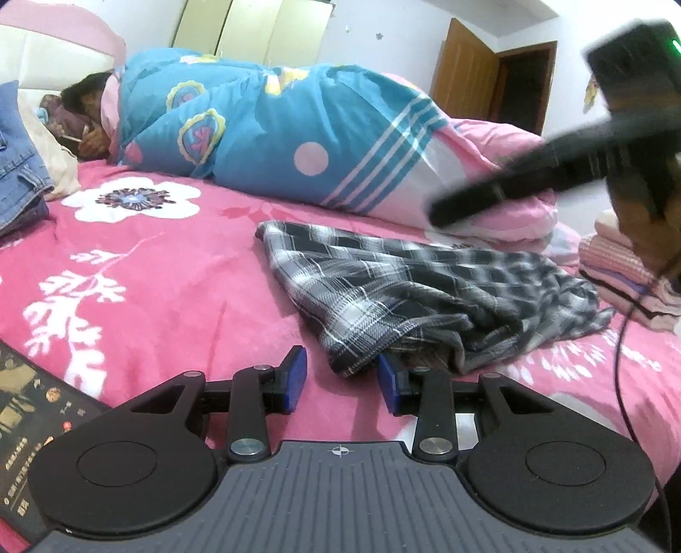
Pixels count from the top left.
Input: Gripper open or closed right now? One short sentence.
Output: The gripper is open.
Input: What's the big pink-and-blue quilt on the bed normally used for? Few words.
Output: keeping warm in bed
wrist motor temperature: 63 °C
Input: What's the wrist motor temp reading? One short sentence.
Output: The wrist motor is at 63 °C.
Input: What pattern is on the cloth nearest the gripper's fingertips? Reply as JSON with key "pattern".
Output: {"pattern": "plaid"}
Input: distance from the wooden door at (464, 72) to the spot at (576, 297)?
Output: ~2.618 meters
